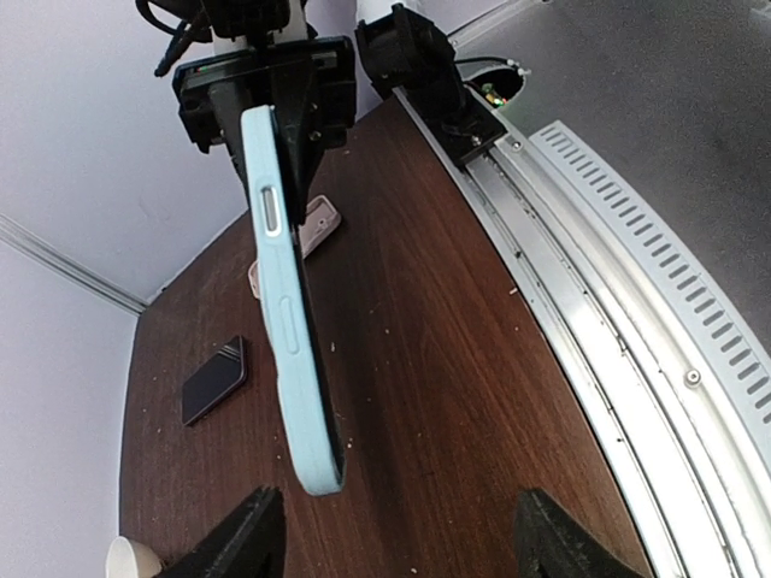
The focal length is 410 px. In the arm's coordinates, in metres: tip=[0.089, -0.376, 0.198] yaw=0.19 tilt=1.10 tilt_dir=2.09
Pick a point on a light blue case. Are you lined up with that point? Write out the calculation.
Light blue case: at (311, 432)
Spot straight below the gripper: (556, 516)
Gap right in the picture ≈ -0.030 m
Gap up in the picture ≈ 0.024 m
Picture right, in the arm's axes = (cos(yaw), sin(yaw)) = (cos(0.19), sin(0.19)) = (0.982, 0.189)
Picture up, in the arm's axes = (-sin(yaw), cos(yaw)) = (-0.189, 0.982)
Move = gap right × picture right + gap up × picture up = -0.030 × (0.982, 0.189) + 0.024 × (-0.189, 0.982) = (-0.034, 0.018) m
New position = tip + move = (0.089, -0.376) + (-0.034, 0.018) = (0.055, -0.358) m
Length of the move = √((-0.034)² + 0.018²) = 0.038 m
Lined up (within 0.02 m)? 0.038 ≥ 0.02, so no
